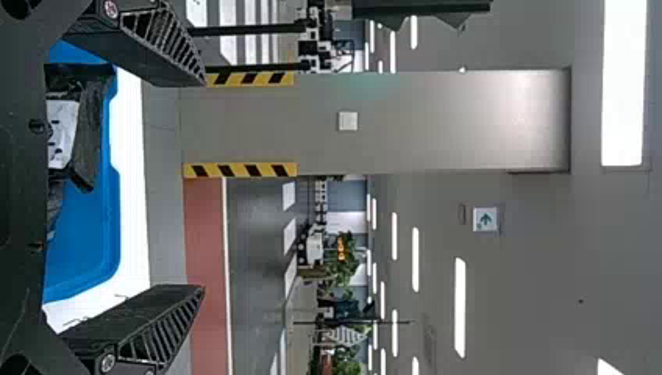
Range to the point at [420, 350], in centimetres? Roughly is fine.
629
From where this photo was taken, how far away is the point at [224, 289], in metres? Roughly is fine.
3.36
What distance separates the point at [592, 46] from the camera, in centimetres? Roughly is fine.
209
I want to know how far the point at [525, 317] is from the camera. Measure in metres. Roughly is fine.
2.90
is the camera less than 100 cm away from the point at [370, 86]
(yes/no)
no
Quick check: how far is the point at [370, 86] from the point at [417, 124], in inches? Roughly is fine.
16
